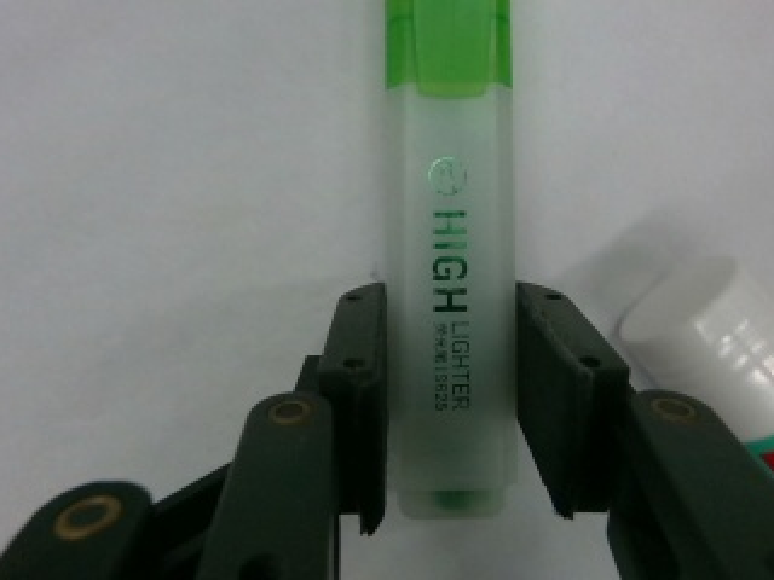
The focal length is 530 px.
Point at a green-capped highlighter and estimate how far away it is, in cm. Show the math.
Pixel: (446, 35)
Endpoints: (390, 258), (511, 258)
Size in the image = 511 - 390 = 121 px
True size ≈ 2.0 cm
Depth = focal length * true size / size in the image = 530 * 2.0 / 121 = 8.8 cm
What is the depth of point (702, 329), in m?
0.090
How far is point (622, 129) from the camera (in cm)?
11.4
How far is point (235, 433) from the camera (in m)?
0.112
